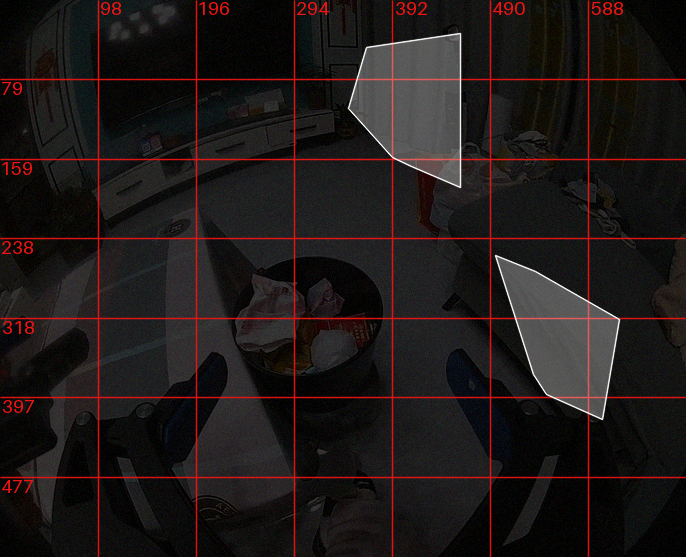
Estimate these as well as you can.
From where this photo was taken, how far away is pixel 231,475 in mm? Approximately 215 mm
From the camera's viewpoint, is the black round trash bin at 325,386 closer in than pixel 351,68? Yes
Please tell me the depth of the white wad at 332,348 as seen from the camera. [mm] Approximately 341 mm
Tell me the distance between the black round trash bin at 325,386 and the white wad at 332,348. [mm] Approximately 52 mm
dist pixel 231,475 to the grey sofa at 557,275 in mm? Approximately 670 mm
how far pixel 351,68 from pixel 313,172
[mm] Approximately 1318 mm
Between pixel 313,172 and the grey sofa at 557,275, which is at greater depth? Pixel 313,172
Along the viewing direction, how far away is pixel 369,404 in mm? Approximately 450 mm
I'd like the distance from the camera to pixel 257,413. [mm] Approximately 273 mm
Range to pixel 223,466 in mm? Approximately 221 mm
